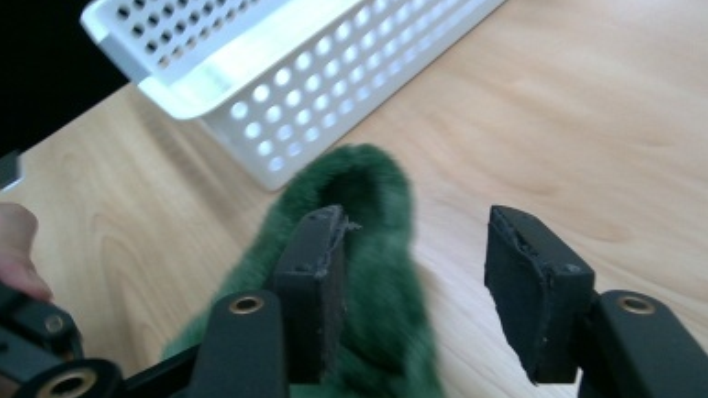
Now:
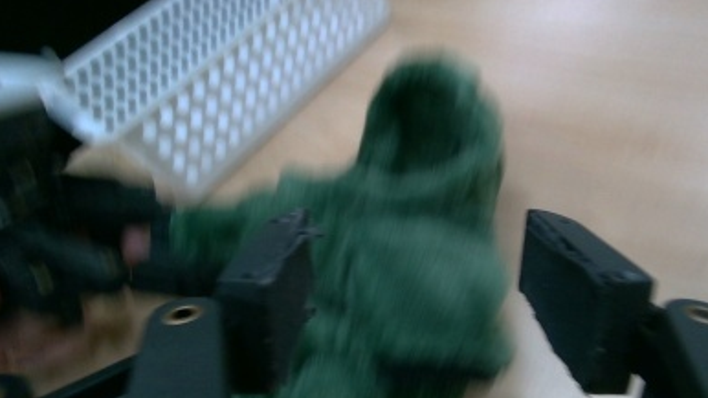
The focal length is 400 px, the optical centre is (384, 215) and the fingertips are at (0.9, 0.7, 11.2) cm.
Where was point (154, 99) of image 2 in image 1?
[248, 69]
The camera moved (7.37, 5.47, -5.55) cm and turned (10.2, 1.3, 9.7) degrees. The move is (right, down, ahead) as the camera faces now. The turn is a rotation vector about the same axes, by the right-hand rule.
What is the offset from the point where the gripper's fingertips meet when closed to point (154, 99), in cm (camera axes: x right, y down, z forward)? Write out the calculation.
Same point in image 1: (248, 69)
Lens distortion: small
With the camera's turn undone = (248, 69) rotated by (-10.2, -1.3, -9.7) degrees = (228, 169)
Parallax in x = 228 − 154 = 74 px
Pixels from centre = 228 − 384 = -156 px
Depth = (focal length × move right − pixels from centre × move ahead) / parallax = (400 × 7.37 − (-156) × (-5.55)) / 74 = (2948 − 865.8) / 74 = 2082.2 / 74 = 28.1 cm
Right of the camera ≈ -16.3 cm
Down from the camera ≈ -8.2 cm
Offset = (right, down, depth) − fingertips = (-16.3, -8.2, 28.1) − (0.9, 0.7, 11.2) = (-17.2, -8.9, 16.9) cm
Between the fingers? no
